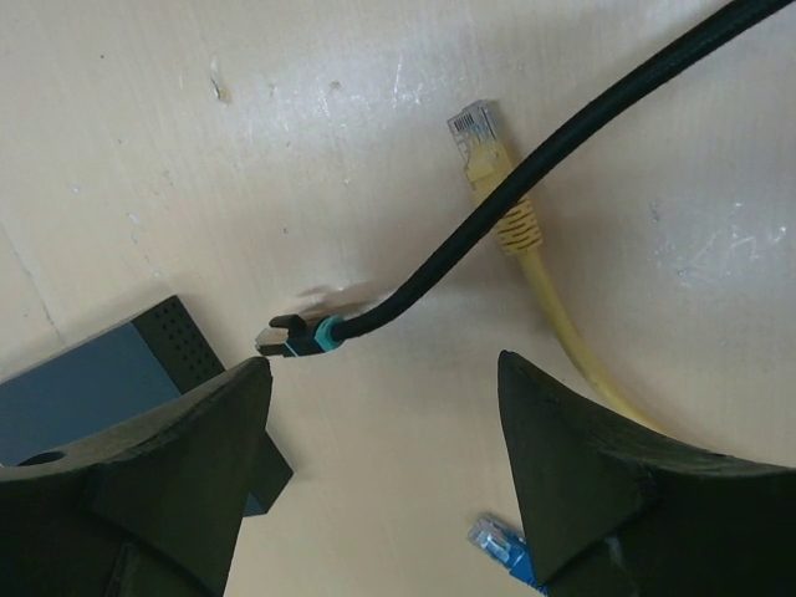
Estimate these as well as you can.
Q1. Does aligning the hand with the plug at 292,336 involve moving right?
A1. No.

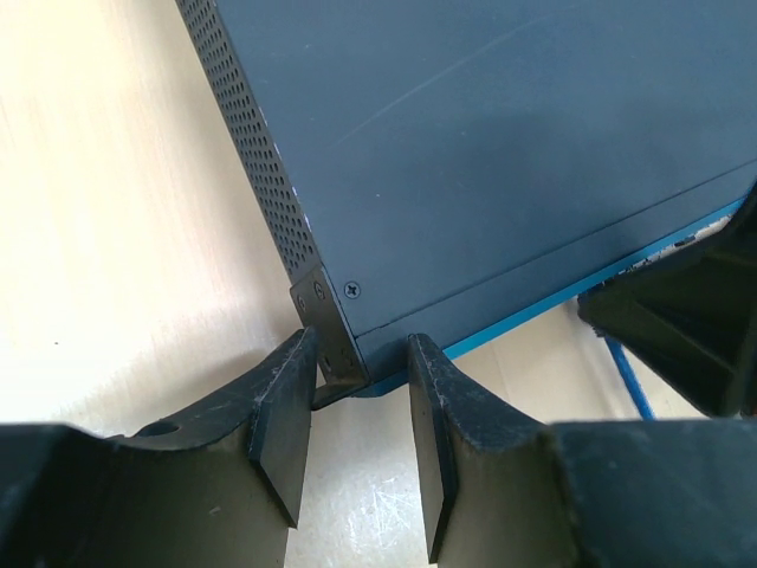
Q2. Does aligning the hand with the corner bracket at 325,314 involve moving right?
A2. No.

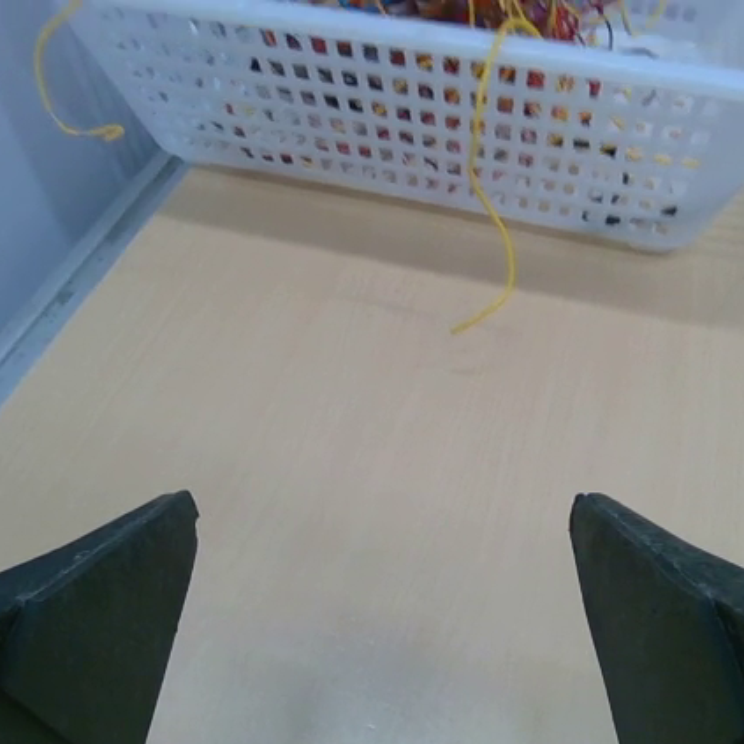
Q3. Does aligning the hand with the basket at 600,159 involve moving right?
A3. Yes.

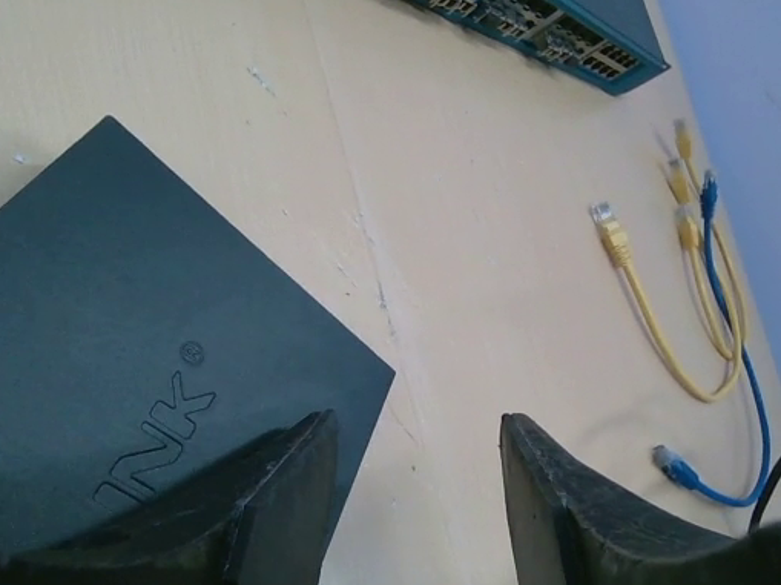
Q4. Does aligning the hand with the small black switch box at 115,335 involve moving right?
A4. No.

